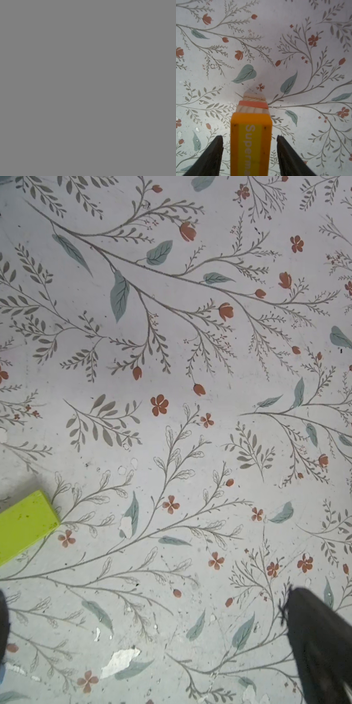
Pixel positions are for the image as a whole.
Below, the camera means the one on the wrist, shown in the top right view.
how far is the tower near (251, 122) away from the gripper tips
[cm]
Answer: 4.0
